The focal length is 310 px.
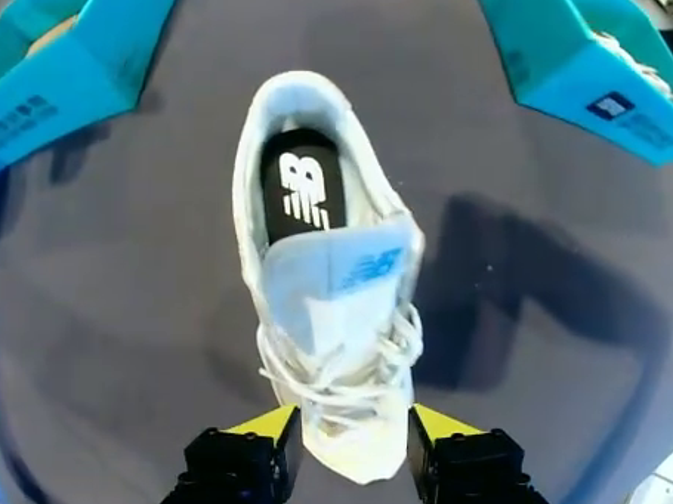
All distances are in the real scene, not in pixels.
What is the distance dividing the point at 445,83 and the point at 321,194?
0.199m

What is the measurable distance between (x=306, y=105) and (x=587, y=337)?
0.372 meters

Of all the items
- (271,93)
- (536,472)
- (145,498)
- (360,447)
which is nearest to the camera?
(271,93)

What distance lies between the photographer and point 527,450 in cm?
24.7

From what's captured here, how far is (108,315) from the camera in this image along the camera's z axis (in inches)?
9.15

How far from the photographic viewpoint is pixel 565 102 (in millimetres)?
258

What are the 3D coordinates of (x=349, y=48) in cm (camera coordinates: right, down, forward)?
(1.0, -21.8, 28.0)

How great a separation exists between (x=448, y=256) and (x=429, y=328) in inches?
2.60

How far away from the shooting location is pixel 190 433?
227mm

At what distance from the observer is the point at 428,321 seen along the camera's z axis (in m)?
0.254

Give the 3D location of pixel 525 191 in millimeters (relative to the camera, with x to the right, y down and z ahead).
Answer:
(193, -69, 277)

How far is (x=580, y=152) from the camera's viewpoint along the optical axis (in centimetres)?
29.3

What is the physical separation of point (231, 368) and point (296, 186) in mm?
155

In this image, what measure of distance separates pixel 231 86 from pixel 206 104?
0.030m

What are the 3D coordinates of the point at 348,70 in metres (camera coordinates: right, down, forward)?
(0.009, -0.184, 0.276)

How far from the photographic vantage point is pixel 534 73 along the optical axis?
0.246 m

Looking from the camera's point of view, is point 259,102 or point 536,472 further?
point 536,472

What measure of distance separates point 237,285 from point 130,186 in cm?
14.9

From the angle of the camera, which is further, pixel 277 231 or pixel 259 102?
pixel 277 231

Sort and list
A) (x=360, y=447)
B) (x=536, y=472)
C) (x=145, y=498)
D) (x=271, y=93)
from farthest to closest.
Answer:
(x=536, y=472) → (x=145, y=498) → (x=360, y=447) → (x=271, y=93)

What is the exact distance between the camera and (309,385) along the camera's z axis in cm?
14.1

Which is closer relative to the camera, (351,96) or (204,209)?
(204,209)

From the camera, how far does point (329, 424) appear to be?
16.4cm
